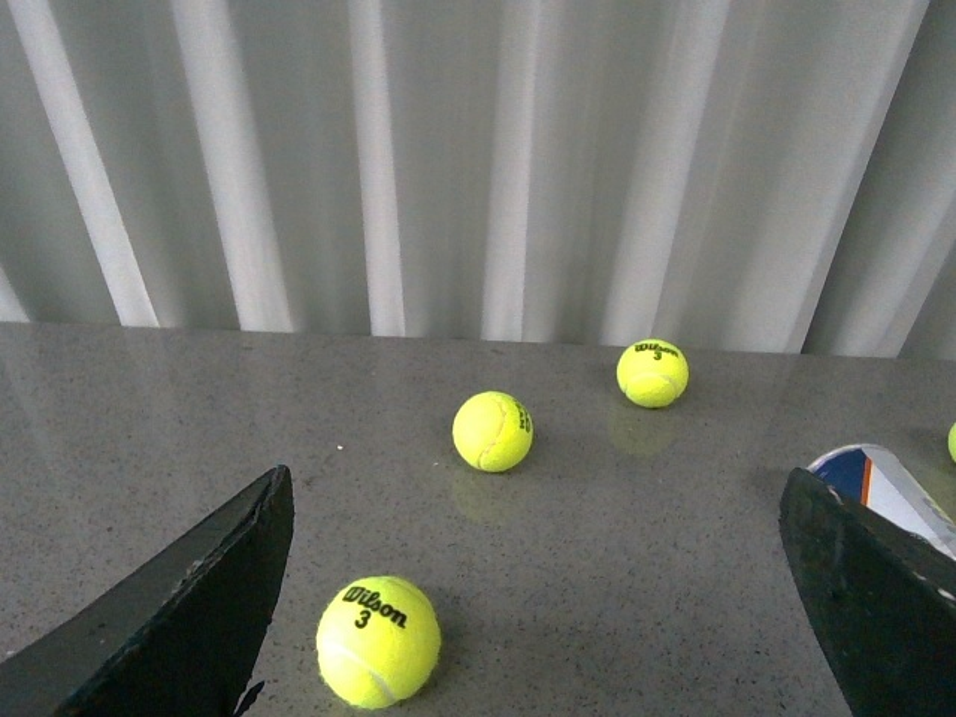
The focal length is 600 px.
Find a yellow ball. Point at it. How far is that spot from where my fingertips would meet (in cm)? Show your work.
Where the fingertips would meet: pixel (529, 493), depth ~ 10.2 cm
Yellow ball: pixel (380, 635), depth ~ 31.0 cm
Forward = object depth - fingertip depth = 31.0 - 10.2 = 20.8 cm
Right of the fingertips ~ -6.0 cm
Down from the fingertips ~ 11.9 cm
Straight-line distance = sqrt(forward**2 + right**2 + down**2) = sqrt(20.8**2 + (-6.0)**2 + 11.9**2) = 24.7 cm
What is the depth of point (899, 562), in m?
0.07
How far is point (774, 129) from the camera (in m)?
0.60
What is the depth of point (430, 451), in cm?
53.2
